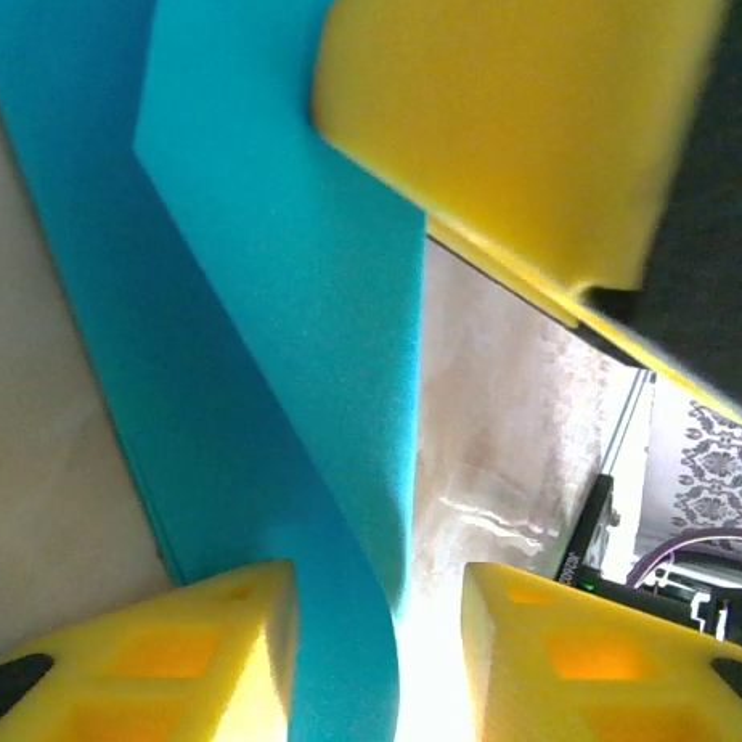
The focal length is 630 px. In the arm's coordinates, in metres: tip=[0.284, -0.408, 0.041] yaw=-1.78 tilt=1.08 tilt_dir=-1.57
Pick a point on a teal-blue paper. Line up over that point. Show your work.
Teal-blue paper: pixel (233, 492)
Where the gripper would land: (348, 581)
Error right in the image ≈ -0.013 m
Error up in the image ≈ 0.018 m
Image right, in the arm's axes = (cos(yaw), sin(yaw)) = (cos(-1.78), sin(-1.78)) = (-0.208, -0.978)
Image up, in the arm's axes = (-sin(yaw), cos(yaw)) = (0.978, -0.208)
Move = error right * image right + error up * image up = -0.013 * (-0.208, -0.978) + 0.018 * (0.978, -0.208) = (0.020, 0.009) m
Goal = tip + move = (0.284, -0.408) + (0.020, 0.009) = (0.304, -0.399) m
Length of the move = sqrt(0.020^2 + 0.009^2) = 0.022 m
Lined up already (within 0.02 m)? 0.022 >= 0.02, so no
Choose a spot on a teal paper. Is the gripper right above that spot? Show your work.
Teal paper: pixel (309, 251)
Where the gripper would land: (348, 581)
Error right in the image ≈ -0.009 m
Error up in the image ≈ 0.050 m
Image right, in the arm's axes = (cos(yaw), sin(yaw)) = (cos(-1.78), sin(-1.78)) = (-0.208, -0.978)
Image up, in the arm's axes = (-sin(yaw), cos(yaw)) = (0.978, -0.208)
Move = error right * image right + error up * image up = -0.009 * (-0.208, -0.978) + 0.050 * (0.978, -0.208) = (0.051, -0.002) m
Goal = tip + move = (0.284, -0.408) + (0.051, -0.002) = (0.335, -0.410) m
Length of the move = sqrt(0.051^2 + (-0.002)^2) = 0.051 m
Lined up (within 0.02 m)? 0.051 >= 0.02, so no
